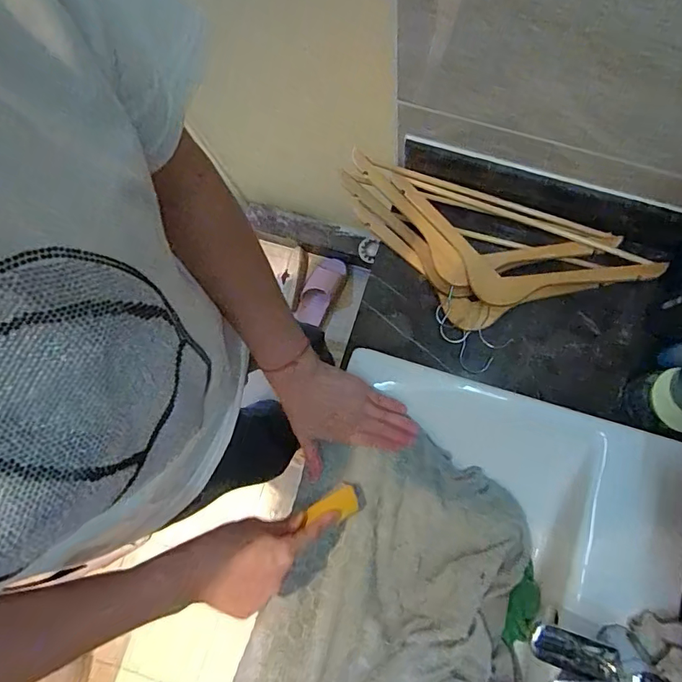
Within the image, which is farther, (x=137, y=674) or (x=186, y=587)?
(x=137, y=674)

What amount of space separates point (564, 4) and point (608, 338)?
17.34 inches

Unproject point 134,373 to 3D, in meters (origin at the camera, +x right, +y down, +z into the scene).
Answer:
(-0.097, 0.014, 0.244)

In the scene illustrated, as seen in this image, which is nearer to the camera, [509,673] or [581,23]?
[581,23]

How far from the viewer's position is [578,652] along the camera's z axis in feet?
1.403

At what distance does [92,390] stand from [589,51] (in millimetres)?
467

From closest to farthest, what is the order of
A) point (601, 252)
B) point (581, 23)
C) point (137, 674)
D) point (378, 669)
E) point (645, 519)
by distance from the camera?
1. point (581, 23)
2. point (645, 519)
3. point (378, 669)
4. point (601, 252)
5. point (137, 674)

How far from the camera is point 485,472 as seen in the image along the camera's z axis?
0.565 metres

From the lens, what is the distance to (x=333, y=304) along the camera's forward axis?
132.0cm

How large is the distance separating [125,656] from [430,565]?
1063 mm

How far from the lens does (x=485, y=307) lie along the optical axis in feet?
2.071

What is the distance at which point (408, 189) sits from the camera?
68.6 centimetres

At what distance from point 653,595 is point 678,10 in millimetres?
551

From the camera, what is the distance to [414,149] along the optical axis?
0.633 m

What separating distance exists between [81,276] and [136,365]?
0.053m

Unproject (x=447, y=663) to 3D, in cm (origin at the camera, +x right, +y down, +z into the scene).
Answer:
(12.7, 35.9, 54.3)

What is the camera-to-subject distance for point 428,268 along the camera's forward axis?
0.666 meters

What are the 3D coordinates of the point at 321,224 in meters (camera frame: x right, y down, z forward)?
(-0.041, -0.323, 1.245)

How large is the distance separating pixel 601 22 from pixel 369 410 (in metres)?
0.432

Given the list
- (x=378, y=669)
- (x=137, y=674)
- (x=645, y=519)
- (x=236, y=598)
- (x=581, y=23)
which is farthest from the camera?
(x=137, y=674)

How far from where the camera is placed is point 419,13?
0.417 meters

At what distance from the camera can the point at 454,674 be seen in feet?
1.770

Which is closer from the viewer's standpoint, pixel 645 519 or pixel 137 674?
pixel 645 519
